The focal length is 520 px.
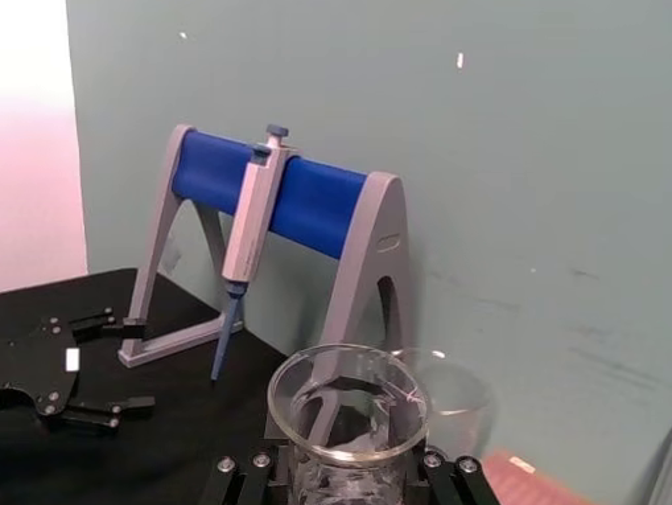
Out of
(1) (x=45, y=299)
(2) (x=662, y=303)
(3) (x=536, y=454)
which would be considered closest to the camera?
(2) (x=662, y=303)

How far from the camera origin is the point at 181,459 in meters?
0.465

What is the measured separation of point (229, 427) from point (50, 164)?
29.61 inches

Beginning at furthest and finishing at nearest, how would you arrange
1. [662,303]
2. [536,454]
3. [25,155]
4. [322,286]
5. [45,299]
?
[25,155] > [45,299] > [322,286] > [536,454] > [662,303]

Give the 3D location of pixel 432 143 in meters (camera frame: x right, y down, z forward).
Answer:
(0.084, -0.095, 0.458)

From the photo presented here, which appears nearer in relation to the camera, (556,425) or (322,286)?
(556,425)

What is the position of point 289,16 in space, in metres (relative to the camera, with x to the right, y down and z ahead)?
(-0.049, -0.252, 0.552)

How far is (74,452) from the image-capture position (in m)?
0.458

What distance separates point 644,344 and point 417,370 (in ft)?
0.578

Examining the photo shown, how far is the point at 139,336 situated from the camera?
0.430 metres

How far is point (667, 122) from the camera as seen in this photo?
0.335 m

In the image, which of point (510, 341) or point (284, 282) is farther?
point (284, 282)

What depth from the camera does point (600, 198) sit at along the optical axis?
1.217 feet

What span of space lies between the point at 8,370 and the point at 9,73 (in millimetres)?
772

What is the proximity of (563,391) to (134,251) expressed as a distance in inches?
29.90

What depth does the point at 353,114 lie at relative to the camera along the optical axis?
0.515m

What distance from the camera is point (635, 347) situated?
0.372m

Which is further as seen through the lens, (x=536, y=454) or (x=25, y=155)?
(x=25, y=155)

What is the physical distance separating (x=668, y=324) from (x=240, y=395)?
0.407 m

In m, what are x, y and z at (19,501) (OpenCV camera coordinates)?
(-0.252, 0.198, 0.401)

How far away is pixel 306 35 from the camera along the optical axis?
1.767 feet

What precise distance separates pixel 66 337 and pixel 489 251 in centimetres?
34.3

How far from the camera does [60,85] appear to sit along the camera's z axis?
96.9 centimetres
